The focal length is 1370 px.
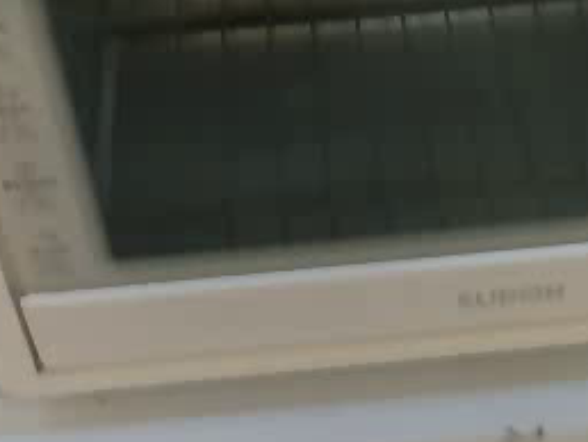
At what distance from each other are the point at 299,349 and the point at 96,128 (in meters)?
0.13

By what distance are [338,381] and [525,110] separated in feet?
0.51

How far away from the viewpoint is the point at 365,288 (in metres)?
0.56

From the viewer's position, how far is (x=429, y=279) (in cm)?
55.9

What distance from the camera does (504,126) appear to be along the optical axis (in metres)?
0.55

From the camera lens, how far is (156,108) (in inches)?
21.20

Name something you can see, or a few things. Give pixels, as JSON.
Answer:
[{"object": "toaster oven", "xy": [475, 44]}]

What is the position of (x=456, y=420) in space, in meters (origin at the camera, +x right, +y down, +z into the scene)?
(0.070, 0.087, 0.591)

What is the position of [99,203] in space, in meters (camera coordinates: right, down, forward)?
(-0.076, -0.007, 0.546)

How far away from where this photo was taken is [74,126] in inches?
20.34

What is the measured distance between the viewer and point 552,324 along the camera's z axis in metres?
0.58

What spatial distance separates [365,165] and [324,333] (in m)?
0.08

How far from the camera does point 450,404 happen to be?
599mm

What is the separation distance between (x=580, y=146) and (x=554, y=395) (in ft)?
0.38

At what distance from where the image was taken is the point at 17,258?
0.55 m
